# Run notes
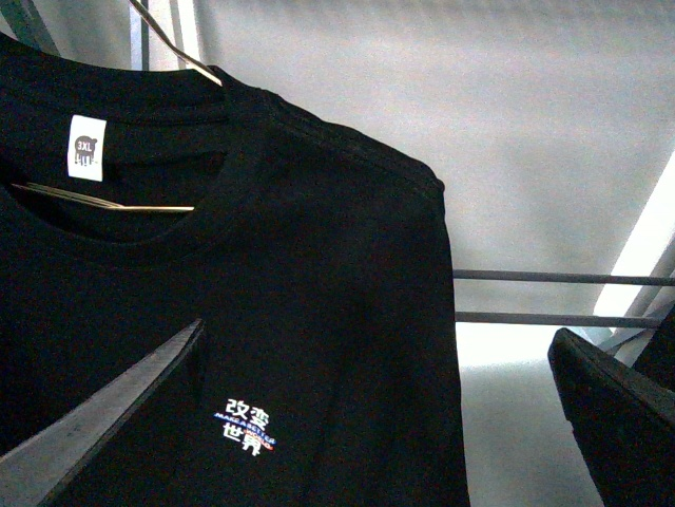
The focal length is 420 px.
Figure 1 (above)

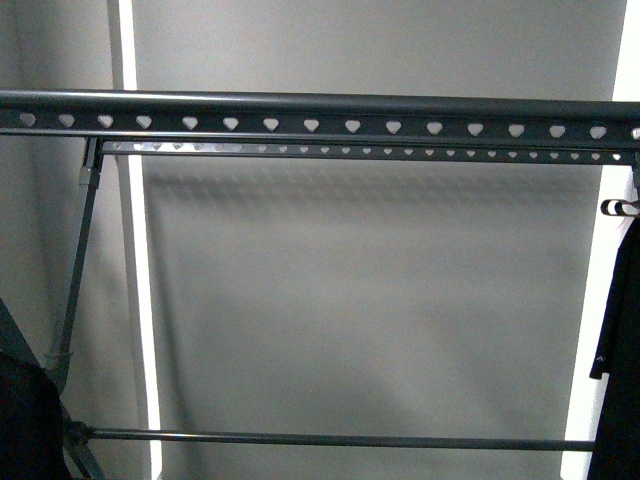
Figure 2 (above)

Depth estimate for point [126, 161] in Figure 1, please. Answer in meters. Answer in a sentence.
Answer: Seen from the camera, point [126, 161] in Figure 1 lies at a depth of 0.241 m.
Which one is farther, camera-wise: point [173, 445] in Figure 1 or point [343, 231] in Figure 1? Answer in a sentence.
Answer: As for point [173, 445] in Figure 1 and point [343, 231] in Figure 1, the farther away is point [343, 231] in Figure 1.
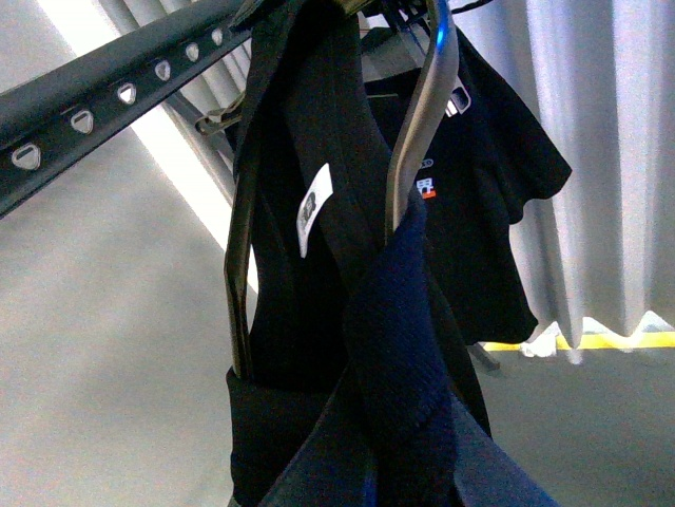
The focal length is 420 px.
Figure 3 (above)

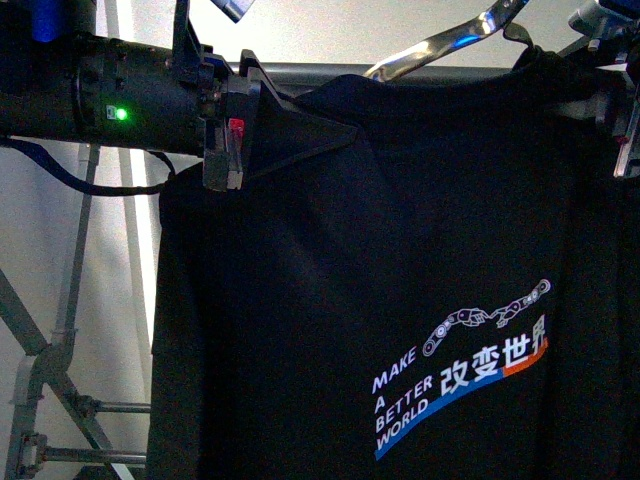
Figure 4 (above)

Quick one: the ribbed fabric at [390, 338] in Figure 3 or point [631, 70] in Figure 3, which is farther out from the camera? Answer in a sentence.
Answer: For point [631, 70] in Figure 3 versus the ribbed fabric at [390, 338] in Figure 3, the deeper object is point [631, 70] in Figure 3.
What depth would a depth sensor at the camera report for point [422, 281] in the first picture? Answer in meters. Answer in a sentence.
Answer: The camera's distance to point [422, 281] in the first picture comes out to 0.259 m.
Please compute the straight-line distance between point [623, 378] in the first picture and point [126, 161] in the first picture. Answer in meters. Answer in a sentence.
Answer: The actual distance between point [623, 378] in the first picture and point [126, 161] in the first picture is close to 0.251 m.
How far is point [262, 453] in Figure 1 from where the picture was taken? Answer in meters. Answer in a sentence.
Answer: The distance from the camera to point [262, 453] in Figure 1 is 0.286 m.
